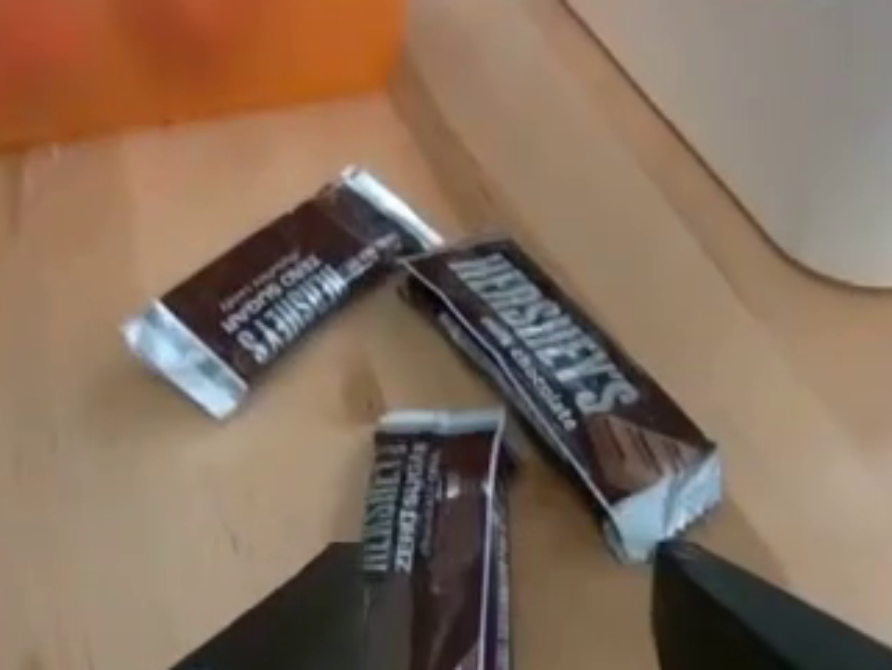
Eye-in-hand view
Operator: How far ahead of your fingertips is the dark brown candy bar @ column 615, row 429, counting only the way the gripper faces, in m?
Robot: 0.065m
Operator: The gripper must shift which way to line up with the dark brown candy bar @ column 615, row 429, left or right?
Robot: right
